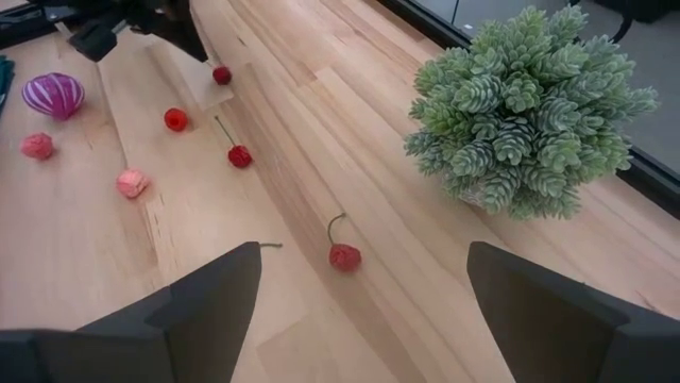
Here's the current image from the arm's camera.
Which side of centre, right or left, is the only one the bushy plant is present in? right
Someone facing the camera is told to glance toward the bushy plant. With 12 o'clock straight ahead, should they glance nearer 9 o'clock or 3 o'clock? 9 o'clock
